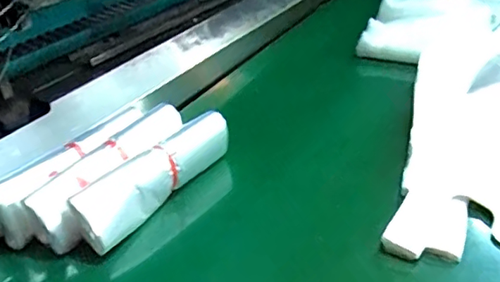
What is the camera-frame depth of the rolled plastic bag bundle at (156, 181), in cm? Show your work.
Edges: (81, 230), (228, 132)
Actual span parallel to the image plane ≈ 18.8 cm
Span in pixels = √((228 − 81)² + (230 − 132)²) = 177 px
Focal length ≈ 540 px
Depth = focal length × actual span ÷ span in pixels = 540 × 18.8 ÷ 177 = 57.4 cm
